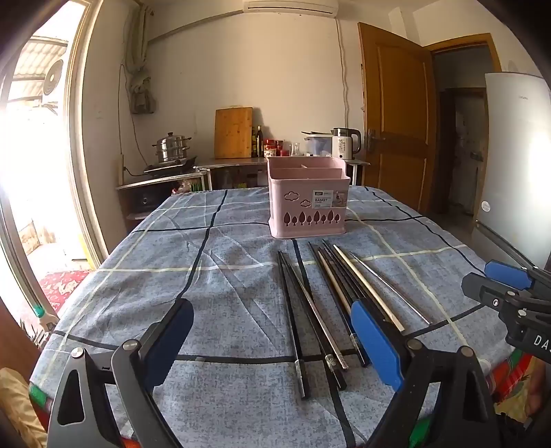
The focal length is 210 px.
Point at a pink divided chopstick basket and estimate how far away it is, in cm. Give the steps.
Position in the image: (309, 189)
Edge pixels: (269, 197), (347, 196)
Apparent size = √((347 - 269)² + (197 - 196)²) = 78 px
Actual size ≈ 14.4 cm
Distance = focal length · actual size / apparent size = 210 · 14.4 / 78 = 38.8 cm
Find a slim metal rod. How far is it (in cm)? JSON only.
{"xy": [358, 258], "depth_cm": 31.7}
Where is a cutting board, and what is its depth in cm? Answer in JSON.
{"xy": [234, 122], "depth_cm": 150.6}
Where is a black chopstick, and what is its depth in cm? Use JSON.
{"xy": [299, 363], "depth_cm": 16.9}
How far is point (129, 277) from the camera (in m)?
0.280
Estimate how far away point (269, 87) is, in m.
1.429
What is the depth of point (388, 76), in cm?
108.0
